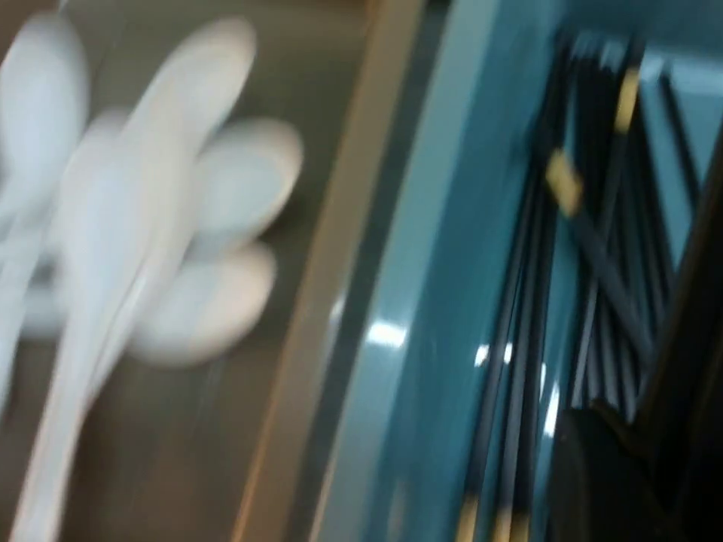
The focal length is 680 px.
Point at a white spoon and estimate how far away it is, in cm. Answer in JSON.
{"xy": [207, 311], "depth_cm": 27.1}
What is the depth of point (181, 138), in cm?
27.3
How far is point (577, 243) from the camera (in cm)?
27.7
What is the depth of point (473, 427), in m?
0.27
